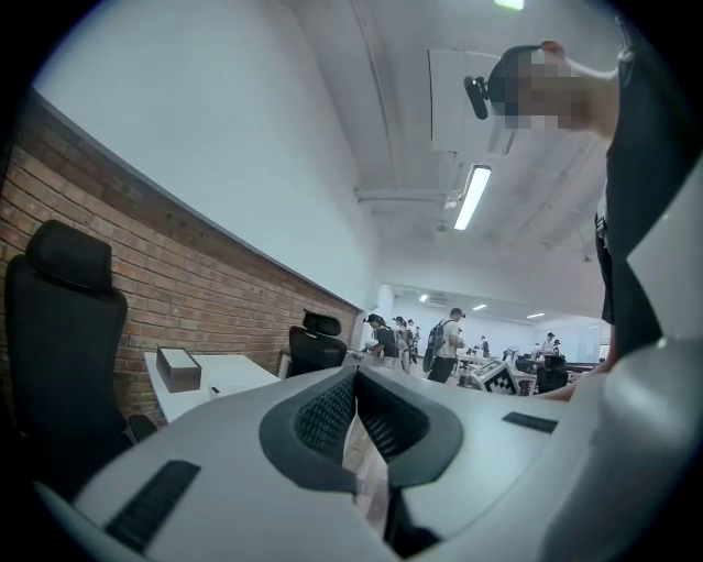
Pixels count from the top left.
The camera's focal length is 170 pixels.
For this image, determine the depth of the spot at pixel (x=487, y=219). (Unit: centimetres) roughly 240 cm
What's the camera depth reading for the spot at pixel (x=491, y=389) in centimetres? roughly 18 cm
Could you estimate how far the spot at pixel (x=271, y=245) is from the camera in centimetres? roughly 102 cm
Between the spot at pixel (x=363, y=250) and the spot at pixel (x=245, y=346), which is at greater depth? the spot at pixel (x=363, y=250)
Which object, the spot at pixel (x=380, y=153) or the spot at pixel (x=316, y=195), has more distance to the camera? the spot at pixel (x=380, y=153)
